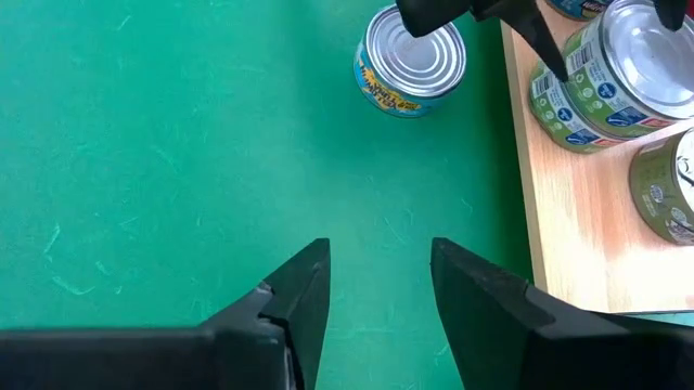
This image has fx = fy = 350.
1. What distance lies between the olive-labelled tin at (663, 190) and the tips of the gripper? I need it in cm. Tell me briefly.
About 25.2cm from the olive-labelled tin at (663, 190).
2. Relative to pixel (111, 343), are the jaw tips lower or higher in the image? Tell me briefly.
The jaw tips are higher in the image.
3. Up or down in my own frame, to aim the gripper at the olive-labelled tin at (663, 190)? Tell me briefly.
Move down.
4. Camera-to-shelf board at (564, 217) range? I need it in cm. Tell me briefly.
Maybe 24.9cm.
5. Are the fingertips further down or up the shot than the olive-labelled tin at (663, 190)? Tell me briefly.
In the shot, the fingertips appear further down.
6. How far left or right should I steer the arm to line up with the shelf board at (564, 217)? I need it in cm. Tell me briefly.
Something like 14.5cm to the right.
